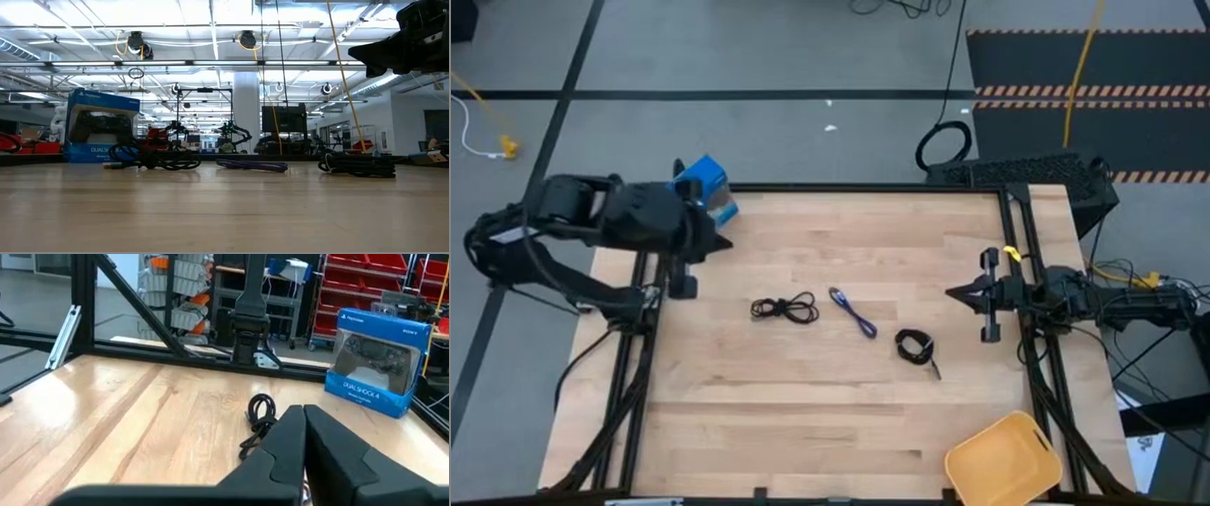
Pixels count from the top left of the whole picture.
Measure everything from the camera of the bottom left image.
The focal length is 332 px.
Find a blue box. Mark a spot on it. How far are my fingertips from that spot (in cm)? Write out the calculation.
Where the fingertips would meet: pixel (300, 417), depth: about 10.9 cm
Blue box: pixel (378, 365), depth: about 65.1 cm
Ahead = object depth - fingertip depth = 65.1 - 10.9 = 54.2 cm
Right of the fingertips: about 20.6 cm
Down from the fingertips: about -1.1 cm
Distance = sqrt(ahead^2 + right^2 + down^2) = sqrt(54.2^2 + 20.6^2 + (-1.1)^2) = 58.0 cm
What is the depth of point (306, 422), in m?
0.091
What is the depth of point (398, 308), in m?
2.729
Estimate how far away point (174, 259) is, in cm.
247.1
